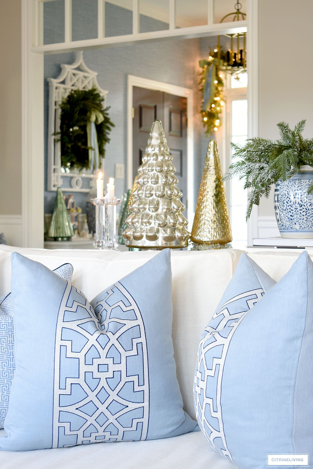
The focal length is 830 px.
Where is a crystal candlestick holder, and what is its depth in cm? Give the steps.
Location: (105, 223)
Edge pixels: (105, 248), (106, 198)
Span in pixels = sqrt((106 - 105)^2 + (248 - 198)^2) = 50 px
True span: about 20.5 cm
Distance from the camera = focal length * true span / span in pixels = 830 * 20.5 / 50 = 340.3 cm
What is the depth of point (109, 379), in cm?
276.1
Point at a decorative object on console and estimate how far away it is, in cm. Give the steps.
Location: (156, 200)
Edge pixels: (156, 120), (156, 248)
Span in pixels = 248 - 120 = 128 px
True span: about 50.7 cm
Distance from the camera = focal length * true span / span in pixels = 830 * 50.7 / 128 = 328.8 cm
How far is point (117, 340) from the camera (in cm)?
277.6
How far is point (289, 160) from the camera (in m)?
3.09
